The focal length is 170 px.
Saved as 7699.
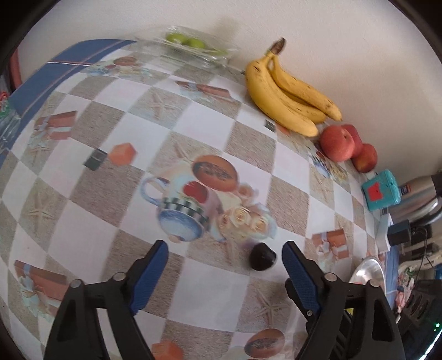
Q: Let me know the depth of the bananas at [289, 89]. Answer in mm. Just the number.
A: 252
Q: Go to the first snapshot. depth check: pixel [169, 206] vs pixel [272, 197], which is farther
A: pixel [272, 197]
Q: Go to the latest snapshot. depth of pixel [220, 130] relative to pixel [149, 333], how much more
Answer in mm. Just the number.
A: 104
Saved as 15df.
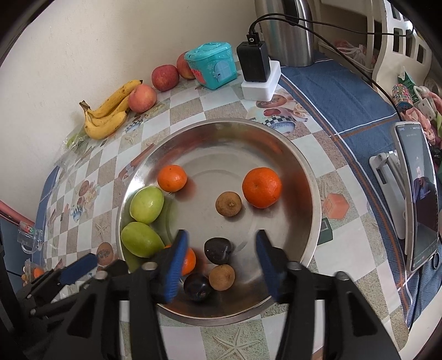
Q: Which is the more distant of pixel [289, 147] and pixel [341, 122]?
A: pixel [341, 122]
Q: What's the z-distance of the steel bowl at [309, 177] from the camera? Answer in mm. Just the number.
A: 140
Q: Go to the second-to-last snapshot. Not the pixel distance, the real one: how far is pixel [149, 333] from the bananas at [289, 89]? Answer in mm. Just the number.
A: 394
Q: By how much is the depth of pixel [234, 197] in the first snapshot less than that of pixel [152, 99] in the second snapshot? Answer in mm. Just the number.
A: 151
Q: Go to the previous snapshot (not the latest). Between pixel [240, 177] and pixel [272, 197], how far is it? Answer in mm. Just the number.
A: 46
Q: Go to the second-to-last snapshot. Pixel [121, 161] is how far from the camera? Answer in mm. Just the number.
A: 149
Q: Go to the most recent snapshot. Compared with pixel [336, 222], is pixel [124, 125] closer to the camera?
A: No
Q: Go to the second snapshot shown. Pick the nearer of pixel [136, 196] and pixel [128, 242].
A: pixel [128, 242]
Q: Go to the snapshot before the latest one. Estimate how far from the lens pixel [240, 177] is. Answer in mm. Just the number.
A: 190
